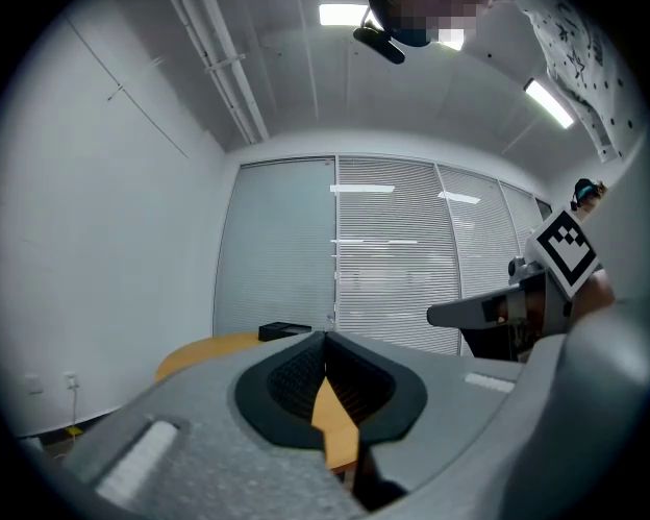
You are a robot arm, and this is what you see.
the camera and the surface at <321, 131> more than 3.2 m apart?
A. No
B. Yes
A

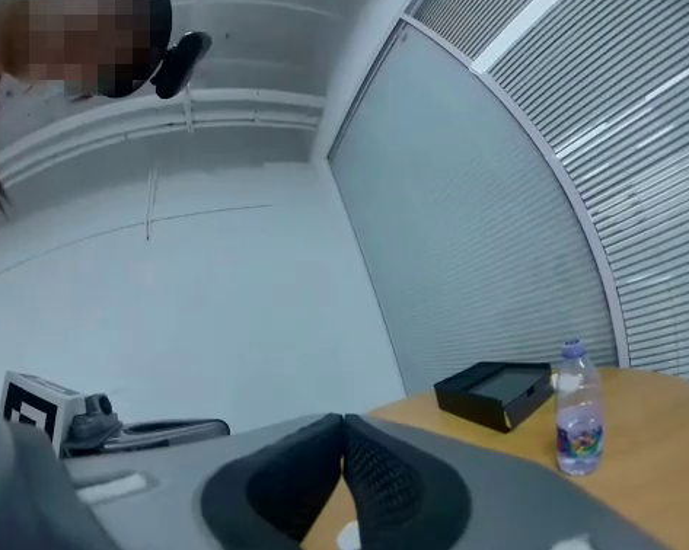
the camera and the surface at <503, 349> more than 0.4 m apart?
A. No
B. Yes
B

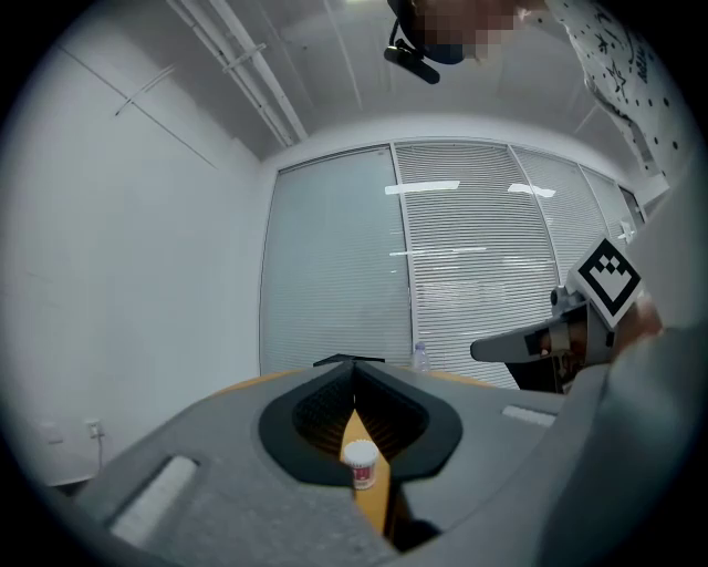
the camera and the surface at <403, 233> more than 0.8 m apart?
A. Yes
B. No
A

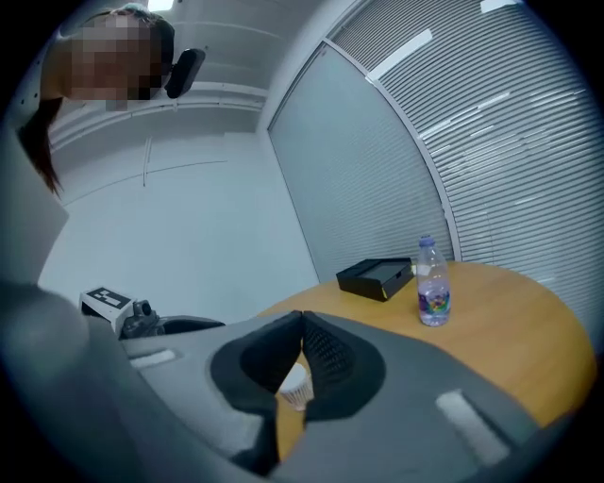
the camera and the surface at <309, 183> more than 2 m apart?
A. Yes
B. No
B

